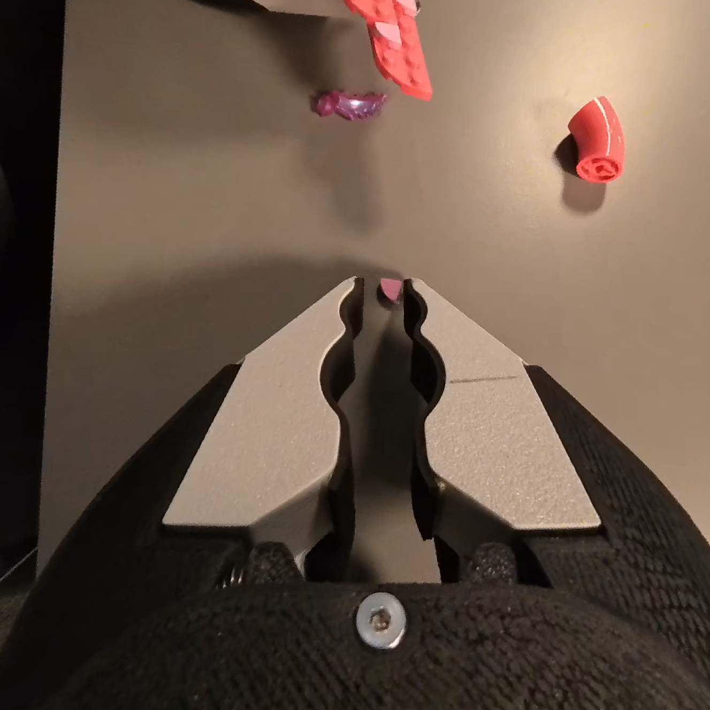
more distant of point (78,314) / the desk near (594,364): point (78,314)
the curved tube brick near (597,142) depth from viewpoint: 140 millimetres
the desk near (594,364) ↔ the table near (650,364) distance: 18 millimetres
distance from the small tile near (389,287) to the curved tube brick near (597,142): 89 millimetres
estimated depth of the table near (650,364): 139 millimetres
the small tile near (389,287) depth estimate: 152 millimetres
